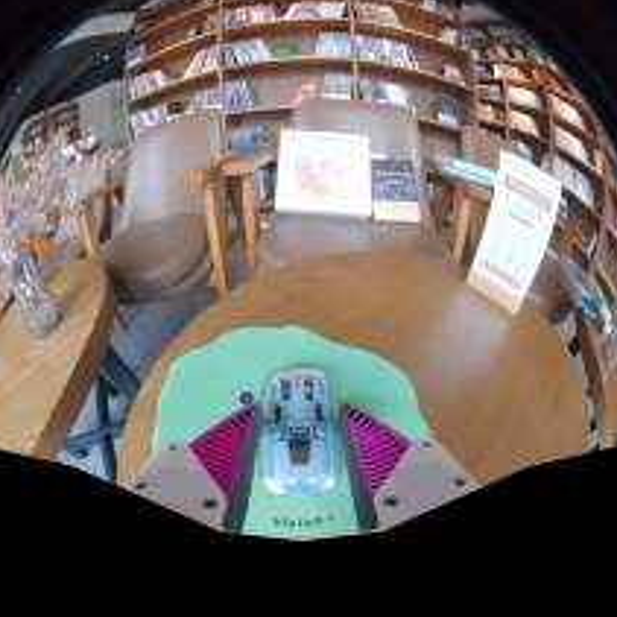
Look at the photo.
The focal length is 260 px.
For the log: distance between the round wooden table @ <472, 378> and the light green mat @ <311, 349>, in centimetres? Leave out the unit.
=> 17.8
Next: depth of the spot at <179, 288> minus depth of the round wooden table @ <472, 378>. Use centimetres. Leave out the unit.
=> 39.2
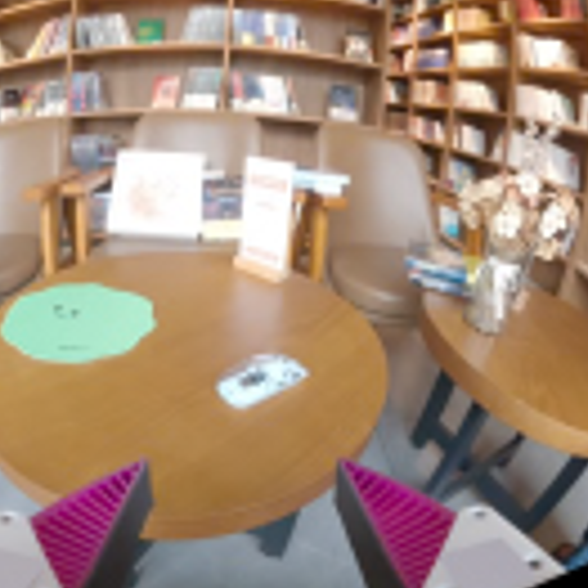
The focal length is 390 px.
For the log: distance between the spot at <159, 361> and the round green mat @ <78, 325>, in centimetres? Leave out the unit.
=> 15.1
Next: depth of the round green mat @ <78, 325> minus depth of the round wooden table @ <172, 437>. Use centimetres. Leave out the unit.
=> 14.6
